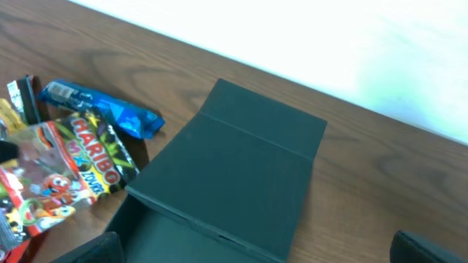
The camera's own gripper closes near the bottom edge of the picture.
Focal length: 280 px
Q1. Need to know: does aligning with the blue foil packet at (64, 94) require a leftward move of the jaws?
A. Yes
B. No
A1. A

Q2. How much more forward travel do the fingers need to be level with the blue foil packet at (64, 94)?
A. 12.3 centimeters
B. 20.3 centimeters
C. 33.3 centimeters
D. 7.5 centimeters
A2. C

